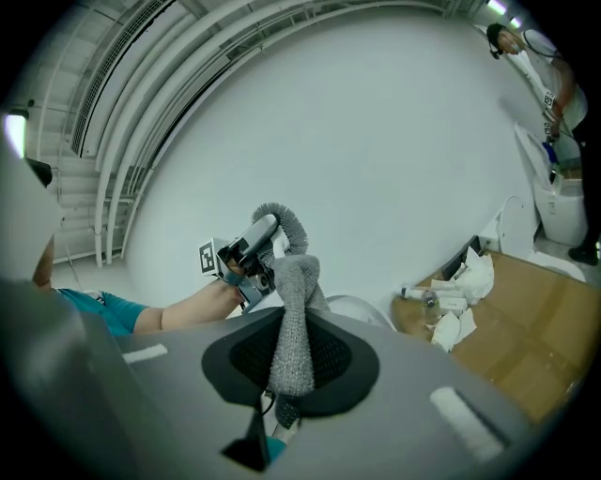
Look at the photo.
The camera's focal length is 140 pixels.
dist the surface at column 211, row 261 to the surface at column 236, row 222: 0.611 m
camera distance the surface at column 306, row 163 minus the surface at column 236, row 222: -0.131 m
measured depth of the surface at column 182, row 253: 0.954 m
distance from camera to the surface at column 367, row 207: 0.616 m
